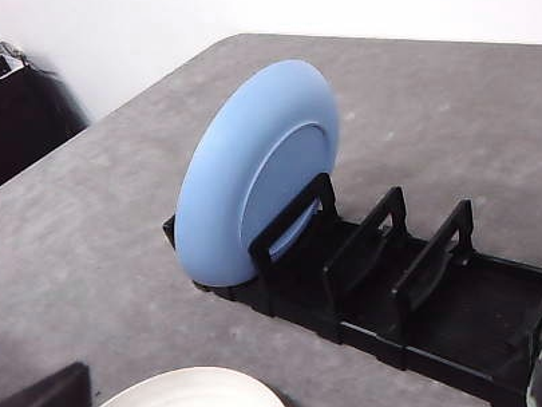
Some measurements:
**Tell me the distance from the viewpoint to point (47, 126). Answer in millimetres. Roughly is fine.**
1910 millimetres.

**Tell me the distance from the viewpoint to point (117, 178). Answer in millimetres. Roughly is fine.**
803 millimetres.

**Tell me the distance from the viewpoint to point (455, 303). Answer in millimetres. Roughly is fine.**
449 millimetres.

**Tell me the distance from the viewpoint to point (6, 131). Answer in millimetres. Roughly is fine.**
1830 millimetres.

